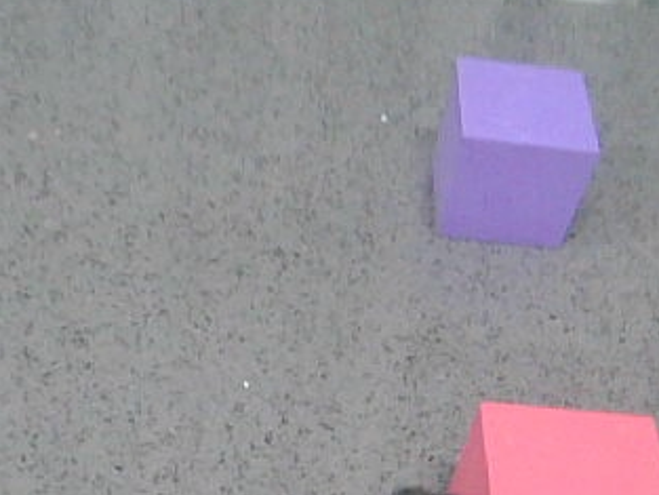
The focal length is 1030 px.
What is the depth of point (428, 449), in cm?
39.9
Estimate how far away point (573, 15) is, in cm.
63.4
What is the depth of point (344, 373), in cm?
41.9
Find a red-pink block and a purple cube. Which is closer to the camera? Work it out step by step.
Red-pink block: pixel (567, 487), depth ≈ 32.3 cm
Purple cube: pixel (516, 156), depth ≈ 44.7 cm
Compare the depths: 32.3 < 44.7
Closer to the camera: red-pink block
